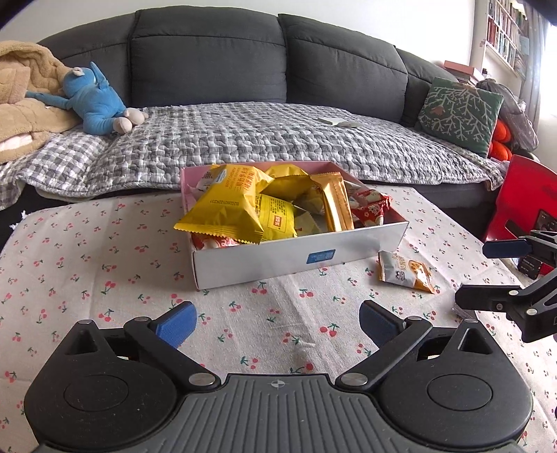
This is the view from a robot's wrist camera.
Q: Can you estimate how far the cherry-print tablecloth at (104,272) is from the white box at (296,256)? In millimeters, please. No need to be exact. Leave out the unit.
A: 209
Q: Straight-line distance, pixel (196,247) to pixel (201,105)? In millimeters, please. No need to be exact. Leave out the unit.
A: 689
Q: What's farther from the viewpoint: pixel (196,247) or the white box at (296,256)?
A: white box at (296,256)
